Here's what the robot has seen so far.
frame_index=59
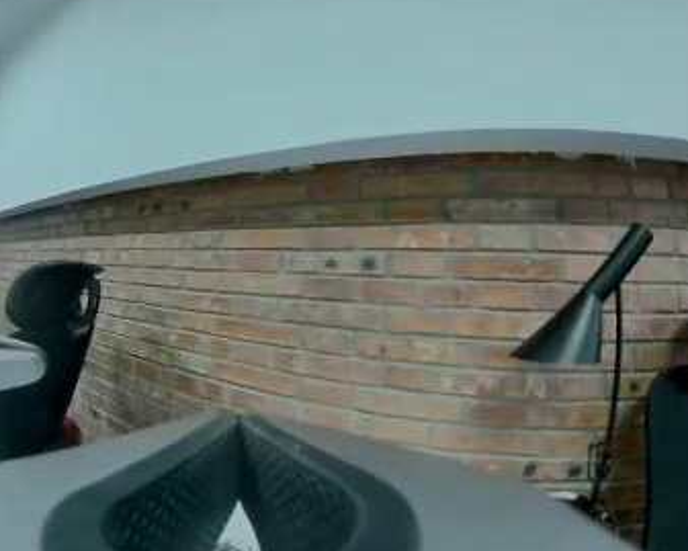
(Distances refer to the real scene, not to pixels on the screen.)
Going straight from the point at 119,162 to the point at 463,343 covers 103.3 cm.
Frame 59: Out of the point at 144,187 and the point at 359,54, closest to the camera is the point at 359,54.
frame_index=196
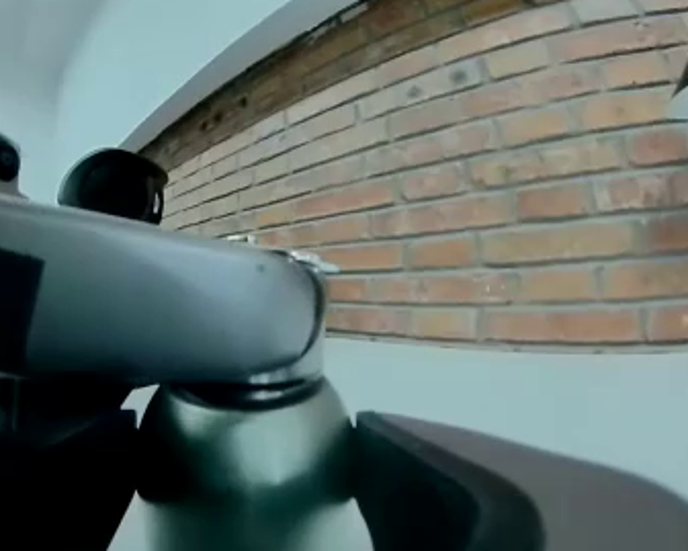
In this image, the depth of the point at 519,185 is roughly 48.1 cm.
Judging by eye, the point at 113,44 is 105.2 cm from the camera.
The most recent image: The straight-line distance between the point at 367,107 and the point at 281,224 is 31.9 cm.
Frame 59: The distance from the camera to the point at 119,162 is 73.1 cm.
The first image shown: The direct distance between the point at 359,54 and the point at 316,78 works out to 10.8 cm.
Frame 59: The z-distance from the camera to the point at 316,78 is 61.9 cm.
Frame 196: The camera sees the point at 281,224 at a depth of 71.6 cm.
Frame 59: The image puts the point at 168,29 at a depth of 73.8 cm.
